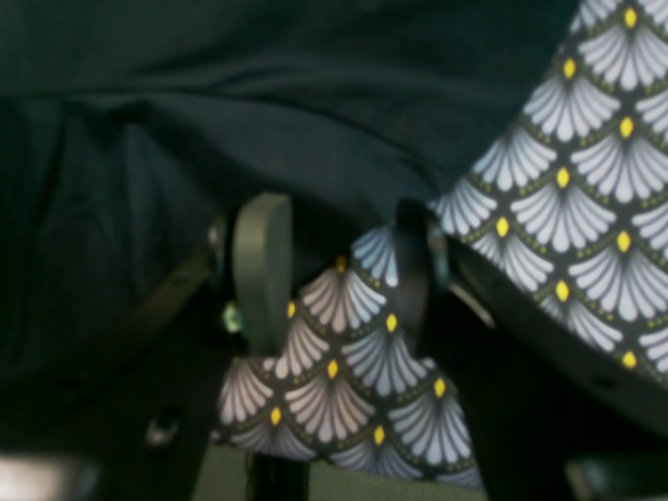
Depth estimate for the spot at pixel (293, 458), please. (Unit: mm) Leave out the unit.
142
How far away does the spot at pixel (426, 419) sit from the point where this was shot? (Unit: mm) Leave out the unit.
135
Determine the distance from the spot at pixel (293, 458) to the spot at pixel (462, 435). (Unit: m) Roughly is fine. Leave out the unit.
0.06
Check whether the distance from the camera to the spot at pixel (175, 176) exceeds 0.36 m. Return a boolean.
False
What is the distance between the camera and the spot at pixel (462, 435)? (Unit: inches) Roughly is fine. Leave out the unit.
5
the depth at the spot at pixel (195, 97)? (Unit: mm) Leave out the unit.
155
